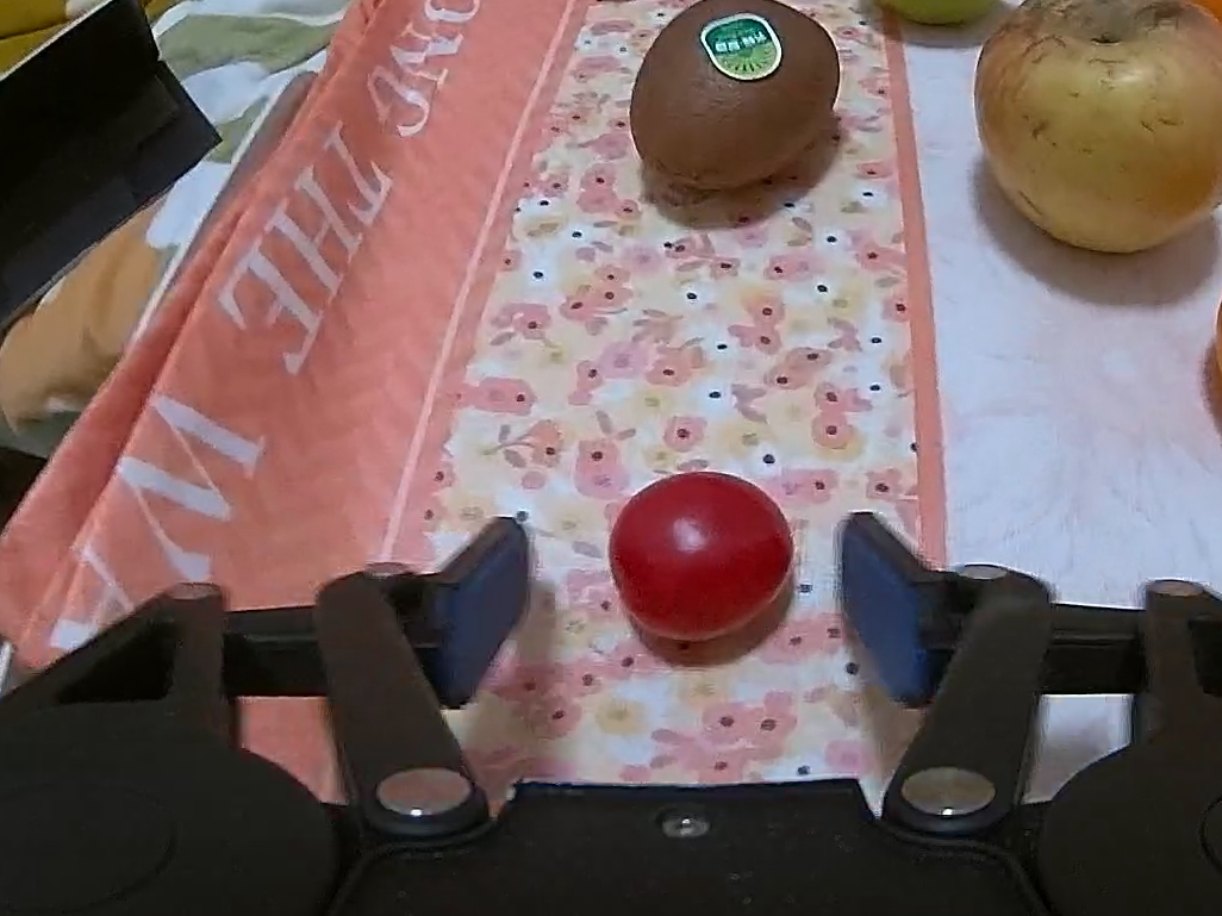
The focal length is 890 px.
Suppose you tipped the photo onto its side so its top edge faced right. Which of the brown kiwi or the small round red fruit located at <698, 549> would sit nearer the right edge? the brown kiwi
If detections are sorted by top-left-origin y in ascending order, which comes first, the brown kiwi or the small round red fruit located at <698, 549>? the brown kiwi
